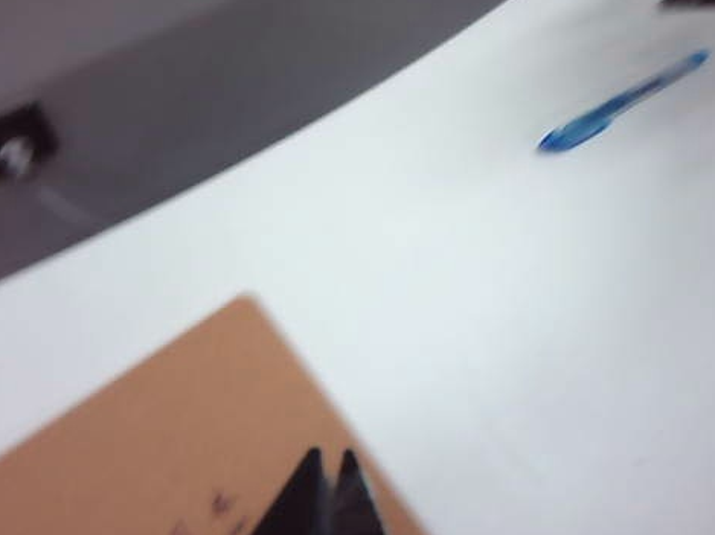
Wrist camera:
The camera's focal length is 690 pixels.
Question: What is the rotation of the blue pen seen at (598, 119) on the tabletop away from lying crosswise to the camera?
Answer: 33 deg

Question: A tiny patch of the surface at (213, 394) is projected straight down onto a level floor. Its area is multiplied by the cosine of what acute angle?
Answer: 1 deg

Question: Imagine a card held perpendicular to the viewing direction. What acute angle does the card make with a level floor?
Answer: 23 deg

